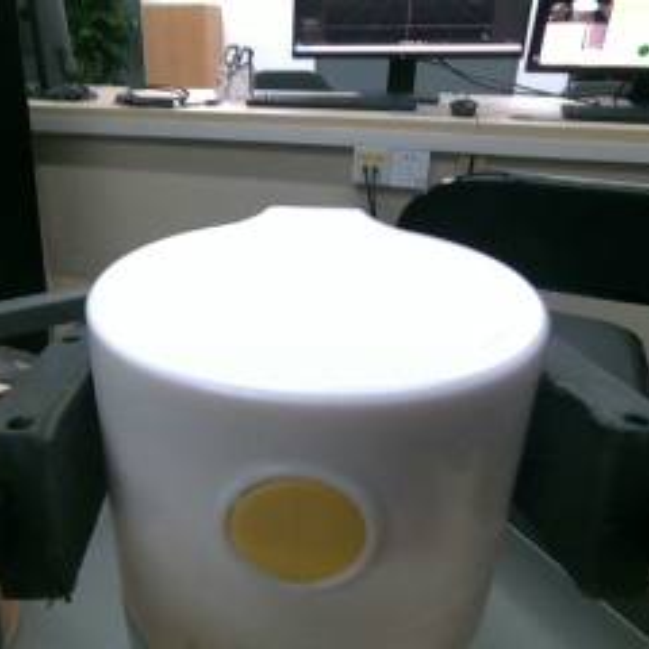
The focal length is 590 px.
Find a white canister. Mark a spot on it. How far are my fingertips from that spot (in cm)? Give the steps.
Where the fingertips would meet: pixel (290, 369), depth ≈ 11.2 cm
White canister: pixel (320, 344), depth ≈ 6.5 cm
Ahead = object depth - fingertip depth = 6.5 - 11.2 = -4.7 cm
Right of the fingertips ≈ 0.0 cm
Down from the fingertips ≈ -0.6 cm
Distance = sqrt(ahead^2 + right^2 + down^2) = sqrt((-4.7)^2 + 0.0^2 + (-0.6)^2) = 4.7 cm
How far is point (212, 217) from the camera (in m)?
1.603
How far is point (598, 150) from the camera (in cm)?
125.5
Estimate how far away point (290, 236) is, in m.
0.095
